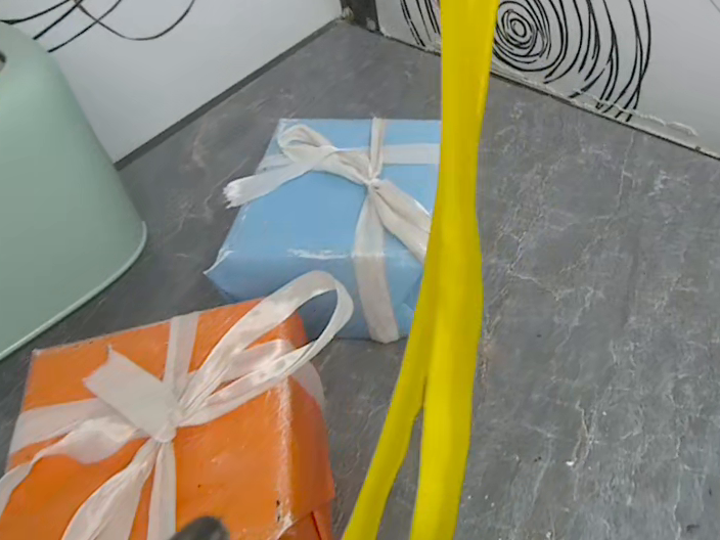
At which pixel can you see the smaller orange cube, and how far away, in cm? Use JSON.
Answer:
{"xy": [172, 438], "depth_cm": 37.8}

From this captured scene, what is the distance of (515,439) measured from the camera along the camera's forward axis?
42.5 cm

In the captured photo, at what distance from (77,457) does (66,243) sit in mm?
169

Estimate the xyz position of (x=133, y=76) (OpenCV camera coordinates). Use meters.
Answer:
(-0.194, -0.168, 0.678)

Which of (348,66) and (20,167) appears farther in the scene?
(348,66)

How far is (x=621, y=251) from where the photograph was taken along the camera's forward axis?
0.493m

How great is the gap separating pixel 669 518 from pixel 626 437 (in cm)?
4.9

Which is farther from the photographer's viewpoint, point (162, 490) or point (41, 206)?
point (41, 206)

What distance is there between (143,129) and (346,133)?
27.5cm

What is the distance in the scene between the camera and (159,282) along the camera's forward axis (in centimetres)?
56.5

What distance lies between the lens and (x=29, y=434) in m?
0.403

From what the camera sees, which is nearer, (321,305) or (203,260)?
(321,305)

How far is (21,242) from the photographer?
493mm

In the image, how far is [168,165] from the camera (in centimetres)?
65.3

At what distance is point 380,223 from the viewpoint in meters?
0.443

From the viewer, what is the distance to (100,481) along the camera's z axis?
1.247ft

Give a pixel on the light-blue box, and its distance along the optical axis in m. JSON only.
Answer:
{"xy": [331, 213], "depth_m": 0.459}

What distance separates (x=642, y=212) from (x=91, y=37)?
1.574 ft

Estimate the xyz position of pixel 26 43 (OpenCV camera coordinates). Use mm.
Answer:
(-199, -137, 485)
